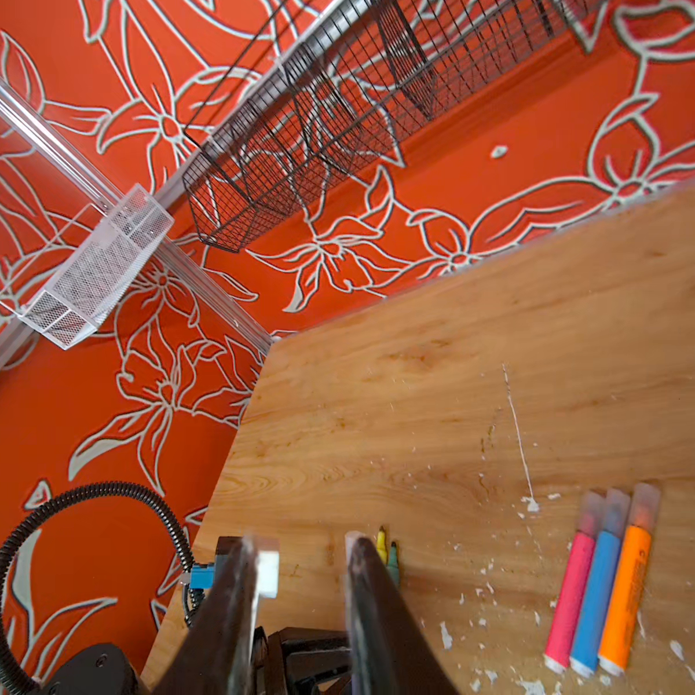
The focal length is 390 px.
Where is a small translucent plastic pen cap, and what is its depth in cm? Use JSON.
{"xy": [618, 500], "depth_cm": 32.4}
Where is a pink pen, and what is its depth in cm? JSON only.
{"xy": [556, 657], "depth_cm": 29.2}
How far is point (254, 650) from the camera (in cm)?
28.6
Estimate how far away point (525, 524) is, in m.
0.369
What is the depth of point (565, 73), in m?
0.452
